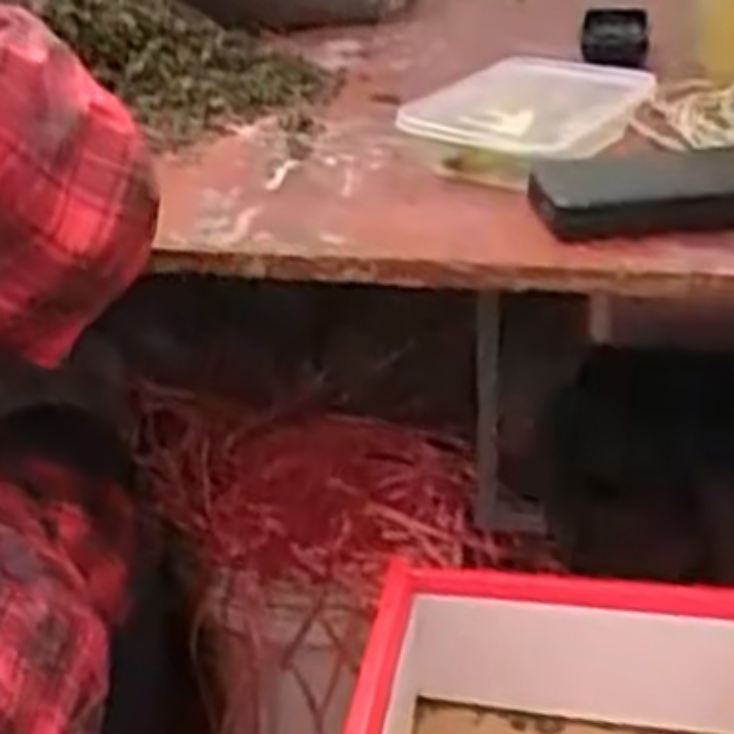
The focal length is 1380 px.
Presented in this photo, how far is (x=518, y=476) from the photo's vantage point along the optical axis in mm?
1064

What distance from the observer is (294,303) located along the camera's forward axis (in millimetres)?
1136

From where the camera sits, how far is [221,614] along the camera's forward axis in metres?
1.138

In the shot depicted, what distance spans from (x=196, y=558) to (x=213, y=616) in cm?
5.1

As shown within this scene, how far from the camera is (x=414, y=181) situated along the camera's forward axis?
852 mm

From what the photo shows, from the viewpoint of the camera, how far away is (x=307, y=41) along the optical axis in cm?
108.4

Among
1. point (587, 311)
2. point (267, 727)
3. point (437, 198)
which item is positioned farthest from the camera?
point (267, 727)

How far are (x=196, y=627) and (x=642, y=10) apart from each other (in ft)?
2.012

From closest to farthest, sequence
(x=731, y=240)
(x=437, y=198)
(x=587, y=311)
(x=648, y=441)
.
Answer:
1. (x=731, y=240)
2. (x=437, y=198)
3. (x=587, y=311)
4. (x=648, y=441)

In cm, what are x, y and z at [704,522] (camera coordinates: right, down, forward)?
(24.8, 11.5, 103.0)

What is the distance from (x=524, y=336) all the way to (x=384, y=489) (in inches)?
7.01

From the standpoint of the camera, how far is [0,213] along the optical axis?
1.936ft

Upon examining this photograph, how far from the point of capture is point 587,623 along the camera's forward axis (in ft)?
2.612

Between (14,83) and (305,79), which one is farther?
(305,79)

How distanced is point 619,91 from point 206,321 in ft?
1.460

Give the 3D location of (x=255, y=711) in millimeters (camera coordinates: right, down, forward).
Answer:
(-93, 289, 1147)

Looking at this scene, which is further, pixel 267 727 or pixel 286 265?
pixel 267 727

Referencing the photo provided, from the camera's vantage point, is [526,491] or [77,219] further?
[526,491]

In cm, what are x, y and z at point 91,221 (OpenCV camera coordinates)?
(-12.8, -6.8, 63.6)

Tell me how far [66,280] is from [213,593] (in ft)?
1.795

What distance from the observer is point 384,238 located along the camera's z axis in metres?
0.761

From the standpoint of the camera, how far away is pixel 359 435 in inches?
43.41

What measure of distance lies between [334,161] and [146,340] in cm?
42.4
